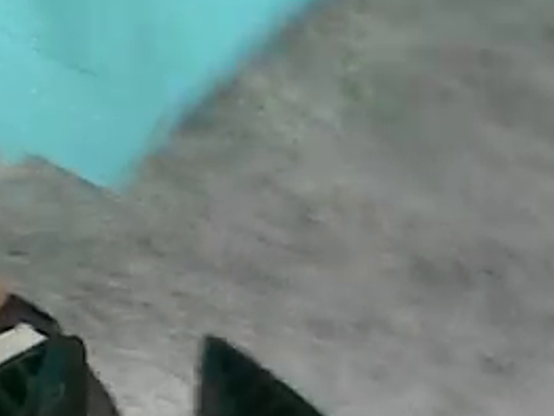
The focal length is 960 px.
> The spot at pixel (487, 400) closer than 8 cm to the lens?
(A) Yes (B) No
B
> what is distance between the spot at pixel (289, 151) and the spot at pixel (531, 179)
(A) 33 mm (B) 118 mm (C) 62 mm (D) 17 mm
A
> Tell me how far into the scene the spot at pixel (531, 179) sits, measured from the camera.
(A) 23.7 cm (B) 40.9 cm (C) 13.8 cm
C
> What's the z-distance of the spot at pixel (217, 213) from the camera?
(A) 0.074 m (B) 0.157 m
B
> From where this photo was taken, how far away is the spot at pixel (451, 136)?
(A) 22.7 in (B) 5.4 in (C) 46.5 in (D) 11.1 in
B
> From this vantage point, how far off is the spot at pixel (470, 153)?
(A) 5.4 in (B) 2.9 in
A
